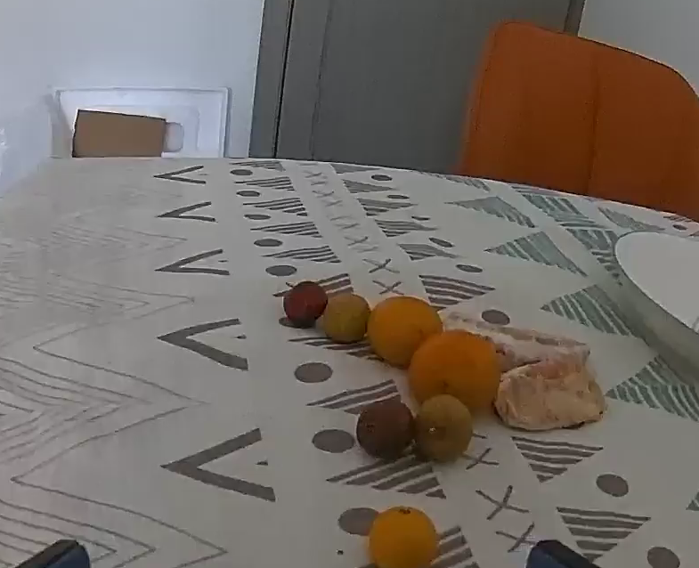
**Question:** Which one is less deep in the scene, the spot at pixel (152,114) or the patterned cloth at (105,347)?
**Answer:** Looks like the patterned cloth at (105,347).

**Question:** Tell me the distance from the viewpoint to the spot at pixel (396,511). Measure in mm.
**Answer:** Depth: 227 mm.

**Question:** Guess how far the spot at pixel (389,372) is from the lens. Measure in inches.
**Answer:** About 13.2 in from the camera.

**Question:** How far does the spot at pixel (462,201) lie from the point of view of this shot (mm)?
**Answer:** Close to 576 mm.

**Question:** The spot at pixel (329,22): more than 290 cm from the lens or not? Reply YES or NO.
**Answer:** NO

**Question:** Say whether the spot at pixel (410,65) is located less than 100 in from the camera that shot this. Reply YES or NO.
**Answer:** YES

